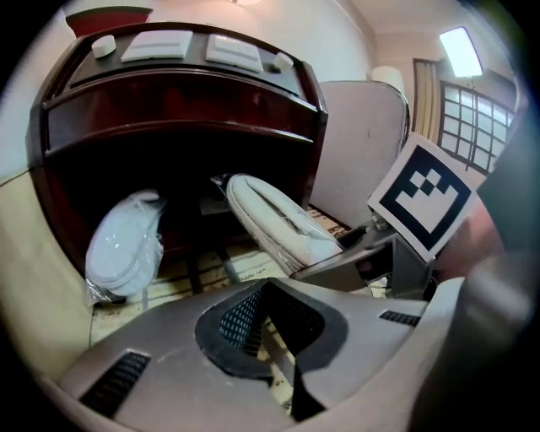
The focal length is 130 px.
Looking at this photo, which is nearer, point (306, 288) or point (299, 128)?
point (306, 288)

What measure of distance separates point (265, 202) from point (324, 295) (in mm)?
139

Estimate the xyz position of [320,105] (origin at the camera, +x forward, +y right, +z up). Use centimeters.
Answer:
(20.1, 10.5, 21.5)

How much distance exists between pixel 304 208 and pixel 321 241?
151 mm

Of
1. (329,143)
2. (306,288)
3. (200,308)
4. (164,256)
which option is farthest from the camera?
(329,143)

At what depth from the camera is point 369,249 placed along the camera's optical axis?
8.4cm

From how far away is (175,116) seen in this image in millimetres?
108

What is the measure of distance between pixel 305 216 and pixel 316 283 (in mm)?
98

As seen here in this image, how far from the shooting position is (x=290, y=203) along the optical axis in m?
0.195

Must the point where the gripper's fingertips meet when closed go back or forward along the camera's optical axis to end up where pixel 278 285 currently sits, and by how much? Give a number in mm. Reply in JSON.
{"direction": "back", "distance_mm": 19}

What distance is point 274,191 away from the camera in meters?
0.206

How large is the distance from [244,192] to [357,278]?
177 millimetres

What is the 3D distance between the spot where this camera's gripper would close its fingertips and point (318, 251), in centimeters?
7.3

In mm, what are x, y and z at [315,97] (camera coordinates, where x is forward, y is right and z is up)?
(198, 97, 236)

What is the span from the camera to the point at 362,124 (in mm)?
377

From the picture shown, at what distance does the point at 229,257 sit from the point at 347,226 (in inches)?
20.25

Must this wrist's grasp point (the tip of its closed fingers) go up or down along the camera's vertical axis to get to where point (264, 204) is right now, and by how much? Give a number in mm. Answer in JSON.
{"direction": "up", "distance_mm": 66}

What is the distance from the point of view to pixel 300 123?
0.203m

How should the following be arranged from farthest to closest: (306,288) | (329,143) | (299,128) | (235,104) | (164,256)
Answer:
(329,143) → (299,128) → (164,256) → (235,104) → (306,288)

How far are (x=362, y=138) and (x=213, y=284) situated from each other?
27.03 inches

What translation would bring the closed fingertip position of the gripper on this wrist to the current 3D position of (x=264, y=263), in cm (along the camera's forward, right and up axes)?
(21.8, -1.6, -8.2)

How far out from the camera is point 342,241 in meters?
0.186

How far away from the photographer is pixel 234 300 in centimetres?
7.3

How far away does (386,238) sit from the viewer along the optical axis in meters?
0.075

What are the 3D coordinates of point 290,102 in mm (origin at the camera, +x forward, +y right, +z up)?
(173, 39, 186)

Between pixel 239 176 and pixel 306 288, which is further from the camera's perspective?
pixel 239 176
